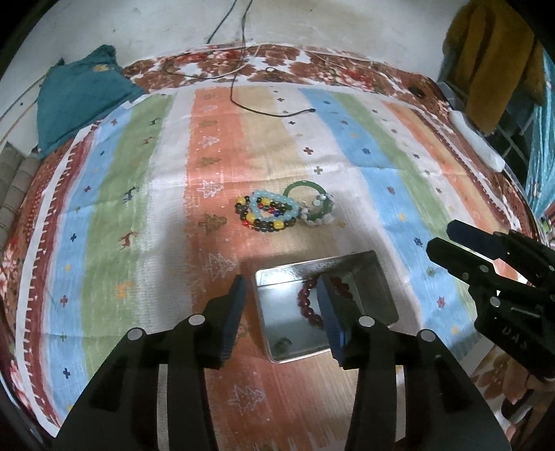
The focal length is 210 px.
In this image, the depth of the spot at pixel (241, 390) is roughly one hundred eighty-one millimetres.
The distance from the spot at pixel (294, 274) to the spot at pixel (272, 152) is two hundred forty-nine millimetres.
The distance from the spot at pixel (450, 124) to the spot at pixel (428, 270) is nine hundred sixty-eight millimetres.
